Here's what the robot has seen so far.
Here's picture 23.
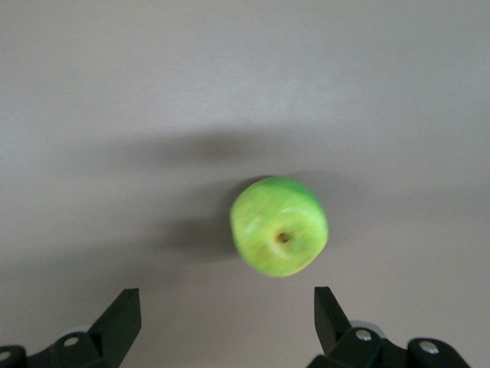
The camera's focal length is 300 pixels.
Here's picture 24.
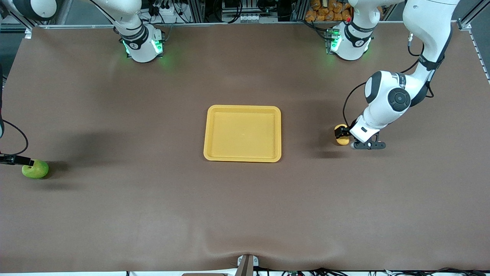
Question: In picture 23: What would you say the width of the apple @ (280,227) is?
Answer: 7.5 centimetres

